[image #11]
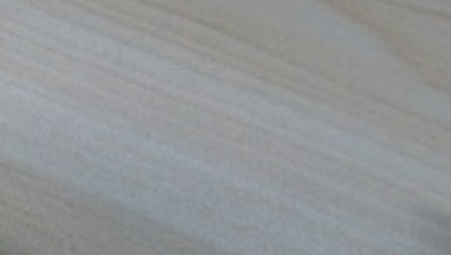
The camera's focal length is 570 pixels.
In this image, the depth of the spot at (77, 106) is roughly 118mm.
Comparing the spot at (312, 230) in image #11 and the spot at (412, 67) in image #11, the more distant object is the spot at (412, 67) in image #11.
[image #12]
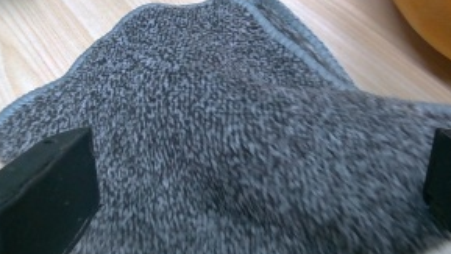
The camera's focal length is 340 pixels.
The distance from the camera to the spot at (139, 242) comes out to 108mm.
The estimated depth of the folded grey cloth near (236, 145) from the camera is 119mm.
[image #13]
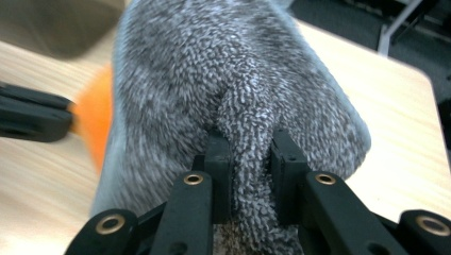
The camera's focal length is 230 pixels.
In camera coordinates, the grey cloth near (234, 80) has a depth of 89mm.
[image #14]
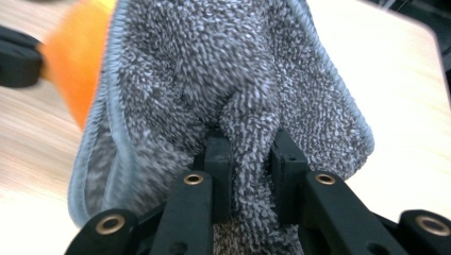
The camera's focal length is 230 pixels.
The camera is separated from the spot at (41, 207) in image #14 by 147mm.
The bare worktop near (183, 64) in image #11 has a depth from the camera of 127mm.
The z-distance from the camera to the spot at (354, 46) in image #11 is 136mm.
